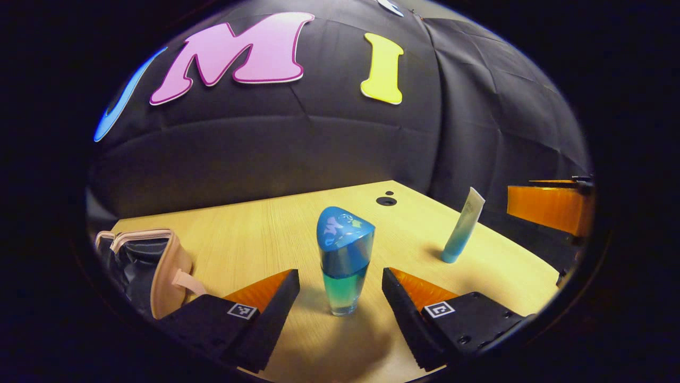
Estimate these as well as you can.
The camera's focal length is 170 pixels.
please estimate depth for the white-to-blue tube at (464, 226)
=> 0.187 metres.
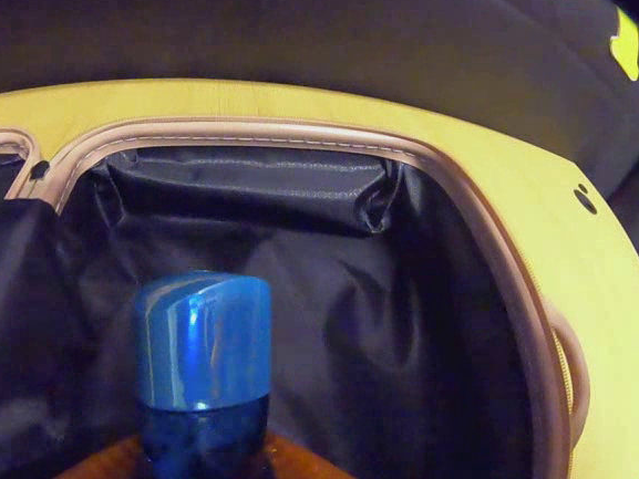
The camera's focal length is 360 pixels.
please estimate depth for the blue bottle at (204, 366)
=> 0.092 metres.
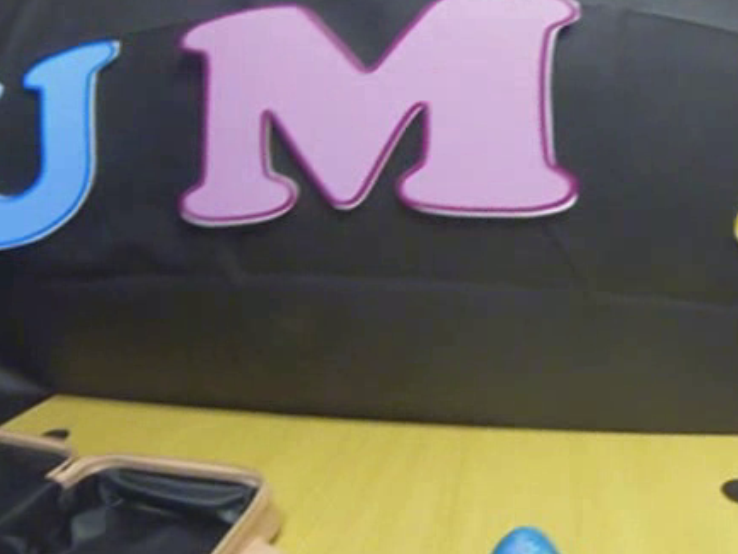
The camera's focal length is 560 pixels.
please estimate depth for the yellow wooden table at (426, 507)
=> 0.445 metres.
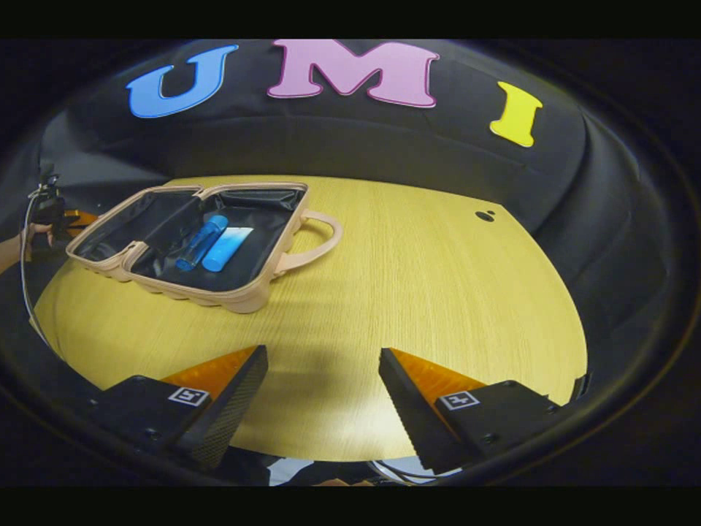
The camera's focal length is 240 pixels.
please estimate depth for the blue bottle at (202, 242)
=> 0.326 metres.
